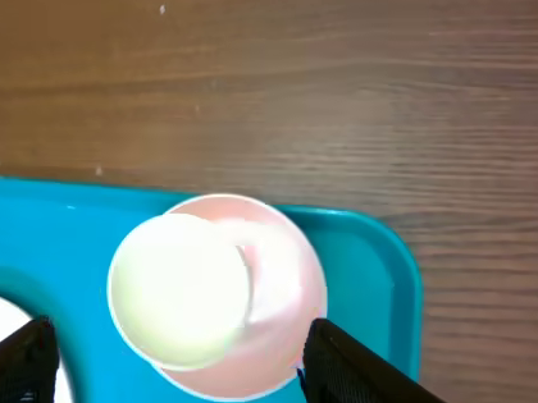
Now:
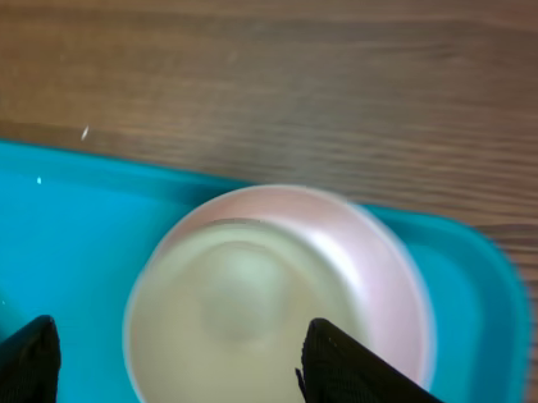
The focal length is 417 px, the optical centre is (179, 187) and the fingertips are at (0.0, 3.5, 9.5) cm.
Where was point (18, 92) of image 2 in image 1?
[51, 145]
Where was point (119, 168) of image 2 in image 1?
[121, 193]
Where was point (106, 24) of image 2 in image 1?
[109, 93]
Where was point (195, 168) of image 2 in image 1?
[176, 189]
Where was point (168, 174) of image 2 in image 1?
[156, 195]
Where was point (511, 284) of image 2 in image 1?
[409, 259]
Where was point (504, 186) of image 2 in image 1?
[404, 183]
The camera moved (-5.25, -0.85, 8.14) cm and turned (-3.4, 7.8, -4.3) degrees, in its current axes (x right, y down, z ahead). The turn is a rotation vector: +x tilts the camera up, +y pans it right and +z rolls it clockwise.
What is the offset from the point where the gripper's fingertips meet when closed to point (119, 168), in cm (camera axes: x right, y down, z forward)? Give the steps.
Match in image 1: (121, 193)
Lens distortion: small
Corrected for the turn = (121, 193) rotated by (3.4, -7.8, 4.3) degrees = (62, 161)
Disparity in x = 62 - 119 = -57 px
Pixels from centre = 62 - 179 = -117 px
Depth = (focal length * move right - pixels from centre * move ahead) / disparity = (417 * (-5.25) - (-117) * 8.14) / (-57) = (-2189.25 - (-952.38)) / (-57) = -1236.87 / (-57) = 21.7 cm
Right of the camera = (x - centre x) * depth / focal length = (119 - 179) * 21.7 / 417 = -3.1 cm
Down from the camera = (y - centre y) * depth / focal length = (168 - 187) * 21.7 / 417 = -1.0 cm
Offset = (right, down, depth) - fingertips = (-3.1, -1.0, 21.7) - (0.0, 3.5, 9.5) = (-3.1, -4.5, 12.2) cm
Between the fingers? no
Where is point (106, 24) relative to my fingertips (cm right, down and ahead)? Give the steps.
Match in image 1: (109, 93)
Lens distortion: small
Corrected for the turn = (109, 93) rotated by (3.4, -7.8, 4.3) degrees = (56, 56)
Disparity in x = 56 - 106 = -50 px
Pixels from centre = 56 - 179 = -123 px
Depth = (focal length * move right - pixels from centre * move ahead) / disparity = (417 * (-5.25) - (-123) * 8.14) / (-50) = (-2189.25 - (-1001.22)) / (-50) = -1188.03 / (-50) = 23.8 cm
Right of the camera = (x - centre x) * depth / focal length = (106 - 179) * 23.8 / 417 = -4.2 cm
Down from the camera = (y - centre y) * depth / focal length = (24 - 187) * 23.8 / 417 = -9.3 cm
Offset = (right, down, depth) - fingertips = (-4.2, -9.3, 23.8) - (0.0, 3.5, 9.5) = (-4.2, -12.8, 14.3) cm
Between the fingers? no
